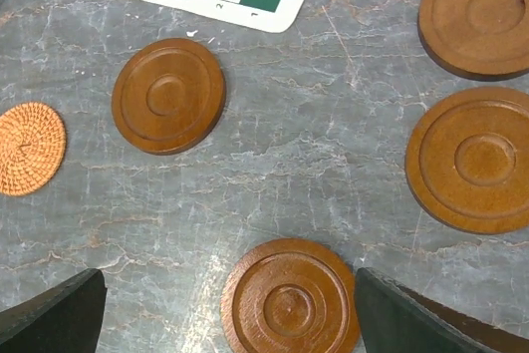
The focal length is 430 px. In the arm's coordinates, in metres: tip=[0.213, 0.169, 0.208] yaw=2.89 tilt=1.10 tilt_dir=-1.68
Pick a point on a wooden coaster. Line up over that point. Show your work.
Wooden coaster: pixel (291, 309)
Going straight down, the gripper lands at: (300, 297)
Gap right in the image ≈ -0.007 m
Gap up in the image ≈ -0.009 m
Image right, in the arm's axes = (cos(yaw), sin(yaw)) = (cos(2.89), sin(2.89)) = (-0.969, 0.249)
Image up, in the arm's axes = (-sin(yaw), cos(yaw)) = (-0.249, -0.969)
Move = gap right × image right + gap up × image up = -0.007 × (-0.969, 0.249) + (-0.009) × (-0.249, -0.969) = (0.009, 0.007) m
Target = tip + move = (0.213, 0.169) + (0.009, 0.007) = (0.222, 0.176) m
Distance to move = √(0.009² + 0.007²) = 0.011 m
Already lined up (within 0.02 m)? 0.011 < 0.02, so yes
